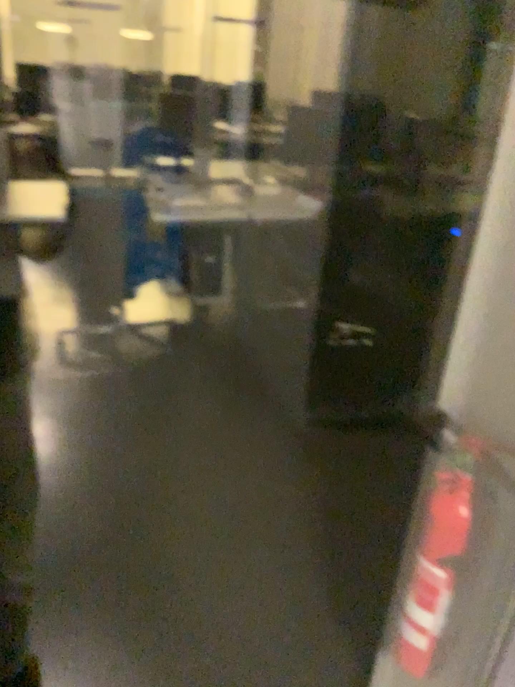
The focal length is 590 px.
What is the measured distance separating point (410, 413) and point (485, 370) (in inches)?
75.9

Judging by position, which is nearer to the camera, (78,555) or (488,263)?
(488,263)

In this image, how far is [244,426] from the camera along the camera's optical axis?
2.64 meters

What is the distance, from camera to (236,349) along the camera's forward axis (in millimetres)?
3385

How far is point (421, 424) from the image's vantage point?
2408 mm

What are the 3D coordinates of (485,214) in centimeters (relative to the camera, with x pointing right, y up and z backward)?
(37, 19, -94)

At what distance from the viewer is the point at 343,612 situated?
1.74 metres

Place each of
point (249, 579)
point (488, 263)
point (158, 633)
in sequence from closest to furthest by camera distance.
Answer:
point (488, 263), point (158, 633), point (249, 579)

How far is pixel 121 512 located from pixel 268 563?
55cm

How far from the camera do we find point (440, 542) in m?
0.94

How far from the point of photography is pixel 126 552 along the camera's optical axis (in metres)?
1.88

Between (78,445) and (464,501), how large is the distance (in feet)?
5.97

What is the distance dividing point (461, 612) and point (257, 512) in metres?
1.19

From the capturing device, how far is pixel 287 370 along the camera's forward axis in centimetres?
319

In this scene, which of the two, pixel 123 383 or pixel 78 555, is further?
pixel 123 383

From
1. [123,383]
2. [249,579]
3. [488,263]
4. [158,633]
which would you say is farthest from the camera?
[123,383]

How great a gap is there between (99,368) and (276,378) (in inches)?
36.0

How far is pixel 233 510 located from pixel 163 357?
125 centimetres

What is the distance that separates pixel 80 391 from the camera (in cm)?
278

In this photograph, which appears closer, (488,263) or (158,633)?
(488,263)

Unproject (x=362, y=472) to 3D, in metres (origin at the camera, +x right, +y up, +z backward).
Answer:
(0.43, -0.56, -2.40)

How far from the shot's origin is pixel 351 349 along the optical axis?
3.51m

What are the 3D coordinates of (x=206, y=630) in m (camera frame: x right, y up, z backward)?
(-0.14, -0.83, -1.65)
